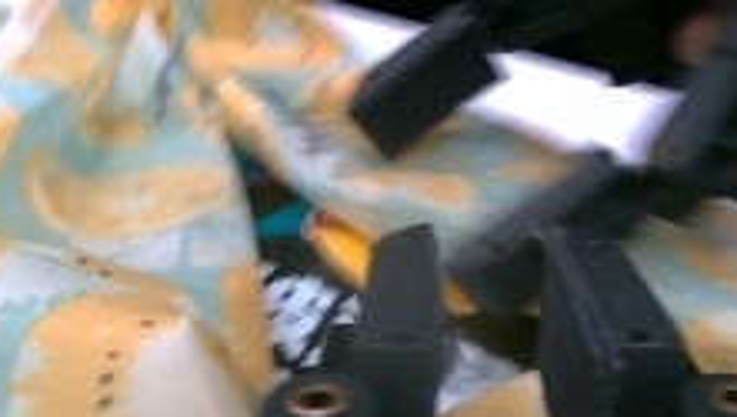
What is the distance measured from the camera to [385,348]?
7.4 centimetres

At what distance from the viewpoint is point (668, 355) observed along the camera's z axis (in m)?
0.073

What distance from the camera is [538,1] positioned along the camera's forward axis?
0.567 ft

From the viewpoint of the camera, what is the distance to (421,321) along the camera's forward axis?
80 mm

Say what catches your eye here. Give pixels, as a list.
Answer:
- cloth (45,341)
- shiny black packet (295,305)

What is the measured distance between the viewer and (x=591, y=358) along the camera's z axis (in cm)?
7.7

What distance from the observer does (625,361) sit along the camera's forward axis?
0.238 ft

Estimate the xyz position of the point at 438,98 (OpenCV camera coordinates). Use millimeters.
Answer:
(18, -28, 183)

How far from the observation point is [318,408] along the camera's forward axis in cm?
6.9

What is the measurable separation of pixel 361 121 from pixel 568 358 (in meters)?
0.108

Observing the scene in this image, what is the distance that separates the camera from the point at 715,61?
135 millimetres

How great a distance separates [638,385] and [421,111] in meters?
0.120

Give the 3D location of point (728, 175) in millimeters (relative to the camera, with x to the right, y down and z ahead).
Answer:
(71, -7, 137)
